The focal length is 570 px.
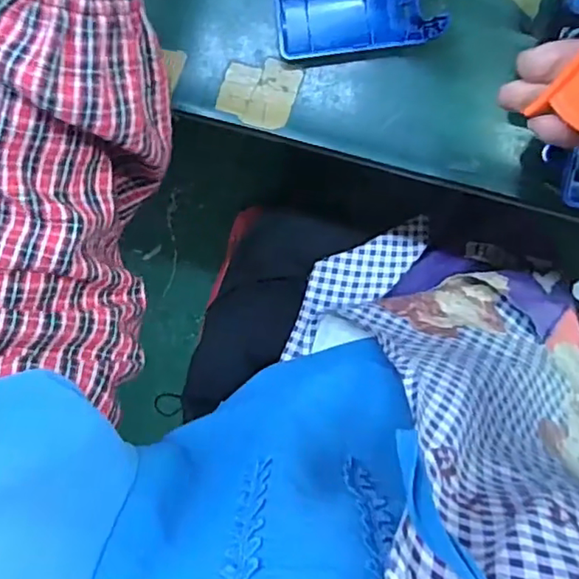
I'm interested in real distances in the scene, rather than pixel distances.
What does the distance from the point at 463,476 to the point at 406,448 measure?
0.078 meters

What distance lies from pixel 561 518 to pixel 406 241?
0.837 ft

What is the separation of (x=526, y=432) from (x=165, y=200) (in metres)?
0.779

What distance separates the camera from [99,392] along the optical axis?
266mm

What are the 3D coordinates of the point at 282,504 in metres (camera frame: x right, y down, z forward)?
(-0.005, 0.081, 0.237)

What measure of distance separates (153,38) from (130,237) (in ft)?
2.676

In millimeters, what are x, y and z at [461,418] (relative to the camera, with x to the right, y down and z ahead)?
(83, 61, 313)

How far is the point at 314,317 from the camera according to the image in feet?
1.482

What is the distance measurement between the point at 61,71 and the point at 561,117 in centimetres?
20.4

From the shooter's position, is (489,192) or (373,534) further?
(489,192)

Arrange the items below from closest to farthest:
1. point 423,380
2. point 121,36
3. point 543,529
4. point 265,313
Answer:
point 121,36, point 543,529, point 423,380, point 265,313

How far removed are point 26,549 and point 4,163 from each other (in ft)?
0.497

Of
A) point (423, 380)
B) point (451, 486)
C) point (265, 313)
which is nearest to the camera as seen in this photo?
point (451, 486)

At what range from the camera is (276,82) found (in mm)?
323

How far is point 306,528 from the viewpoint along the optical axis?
22.8cm

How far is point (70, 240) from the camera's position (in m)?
0.258

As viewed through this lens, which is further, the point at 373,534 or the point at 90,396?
the point at 90,396

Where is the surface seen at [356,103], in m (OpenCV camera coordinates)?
(0.039, -0.111, 0.332)

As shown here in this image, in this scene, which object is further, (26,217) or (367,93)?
(367,93)

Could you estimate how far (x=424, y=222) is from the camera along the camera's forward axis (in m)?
0.486

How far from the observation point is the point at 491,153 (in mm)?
337

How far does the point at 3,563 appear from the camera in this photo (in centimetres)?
20.1

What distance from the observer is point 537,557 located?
0.229 meters
